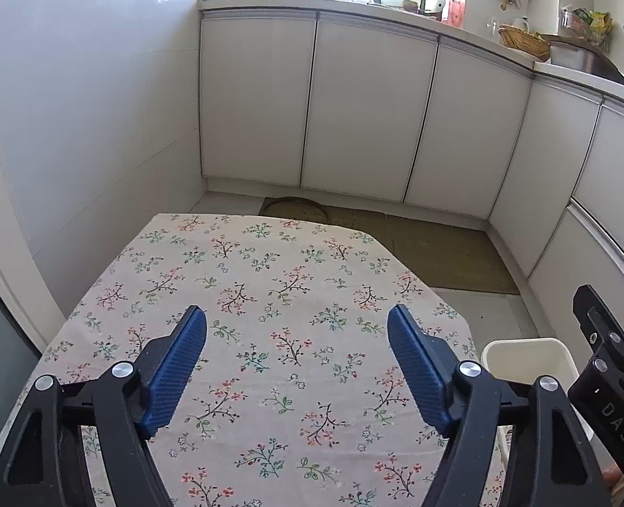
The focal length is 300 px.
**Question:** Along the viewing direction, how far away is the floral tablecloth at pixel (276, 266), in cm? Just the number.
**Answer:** 47.4

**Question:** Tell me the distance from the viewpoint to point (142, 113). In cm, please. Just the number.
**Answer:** 61.5

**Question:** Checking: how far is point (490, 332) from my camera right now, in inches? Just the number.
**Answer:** 29.2

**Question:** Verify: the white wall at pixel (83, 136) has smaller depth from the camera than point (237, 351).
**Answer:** no

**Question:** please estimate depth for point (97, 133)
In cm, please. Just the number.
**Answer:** 47.3

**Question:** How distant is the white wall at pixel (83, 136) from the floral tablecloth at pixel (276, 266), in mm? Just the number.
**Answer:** 475

